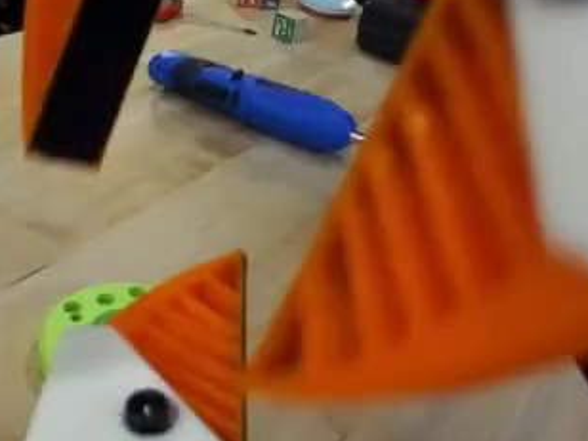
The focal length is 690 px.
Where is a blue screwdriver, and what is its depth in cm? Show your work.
Position in the image: (293, 115)
Edges: (247, 125), (264, 79)
Span in pixels = √((264 - 247)² + (125 - 79)²) = 49 px
Actual span ≈ 4.4 cm
Distance from the camera = focal length · actual span / span in pixels = 690 · 4.4 / 49 = 62.0 cm
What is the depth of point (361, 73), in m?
0.798
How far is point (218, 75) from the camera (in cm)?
63.6
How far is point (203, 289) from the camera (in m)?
0.171
